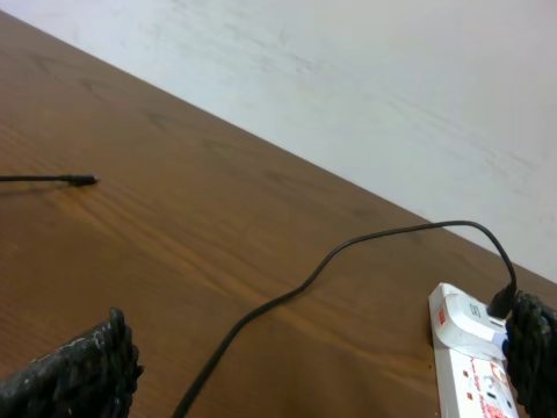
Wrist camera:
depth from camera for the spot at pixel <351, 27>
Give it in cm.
52.4
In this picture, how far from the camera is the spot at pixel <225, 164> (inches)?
20.4
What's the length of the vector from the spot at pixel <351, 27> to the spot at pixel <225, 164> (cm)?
26.3
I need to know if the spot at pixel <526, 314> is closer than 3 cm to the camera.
no
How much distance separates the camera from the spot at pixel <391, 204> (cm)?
60.1
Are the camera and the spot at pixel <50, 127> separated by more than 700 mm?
no
